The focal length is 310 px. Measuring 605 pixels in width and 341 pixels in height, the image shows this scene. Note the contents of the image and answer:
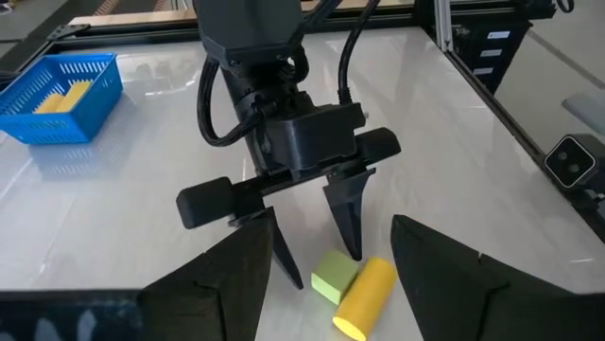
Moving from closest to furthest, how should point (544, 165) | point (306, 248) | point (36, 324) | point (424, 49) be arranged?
1. point (36, 324)
2. point (306, 248)
3. point (544, 165)
4. point (424, 49)

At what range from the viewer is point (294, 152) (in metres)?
0.183

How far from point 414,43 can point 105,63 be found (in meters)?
0.528

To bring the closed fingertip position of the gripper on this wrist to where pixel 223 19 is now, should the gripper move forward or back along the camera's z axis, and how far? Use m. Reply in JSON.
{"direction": "forward", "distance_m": 0.059}

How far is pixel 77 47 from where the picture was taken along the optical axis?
23.12 inches

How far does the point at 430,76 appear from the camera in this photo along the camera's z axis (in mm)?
497

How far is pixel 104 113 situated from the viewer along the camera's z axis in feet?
1.430

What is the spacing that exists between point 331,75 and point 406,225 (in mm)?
449

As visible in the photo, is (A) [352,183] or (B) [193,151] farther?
(B) [193,151]

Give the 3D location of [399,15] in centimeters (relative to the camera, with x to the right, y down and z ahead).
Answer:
(19.3, -32.3, 62.4)

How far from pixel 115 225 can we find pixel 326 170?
234mm

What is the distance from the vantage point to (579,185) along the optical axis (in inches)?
12.36

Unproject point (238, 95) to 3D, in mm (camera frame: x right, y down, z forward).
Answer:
(-50, -58, 230)

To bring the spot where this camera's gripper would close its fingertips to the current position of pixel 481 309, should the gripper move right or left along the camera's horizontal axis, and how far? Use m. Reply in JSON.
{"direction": "right", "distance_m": 0.025}

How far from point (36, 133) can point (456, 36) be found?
2.379 ft

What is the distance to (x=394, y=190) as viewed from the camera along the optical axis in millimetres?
343

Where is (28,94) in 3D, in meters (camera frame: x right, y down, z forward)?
(-0.388, -0.111, 0.426)

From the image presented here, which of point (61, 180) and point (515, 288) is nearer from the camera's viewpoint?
point (515, 288)

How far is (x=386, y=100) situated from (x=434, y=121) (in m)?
0.076

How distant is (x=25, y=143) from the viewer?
39.8cm

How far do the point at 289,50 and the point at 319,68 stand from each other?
1.149ft

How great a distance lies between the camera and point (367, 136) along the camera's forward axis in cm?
25.6

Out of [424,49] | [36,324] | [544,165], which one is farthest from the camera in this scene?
[424,49]

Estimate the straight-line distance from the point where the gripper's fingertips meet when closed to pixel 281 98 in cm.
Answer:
13.8

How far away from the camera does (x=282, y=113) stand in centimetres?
21.7

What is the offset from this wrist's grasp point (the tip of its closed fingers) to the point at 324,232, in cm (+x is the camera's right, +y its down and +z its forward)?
(1.0, 4.1, 20.0)

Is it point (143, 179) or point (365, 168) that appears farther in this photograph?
point (143, 179)
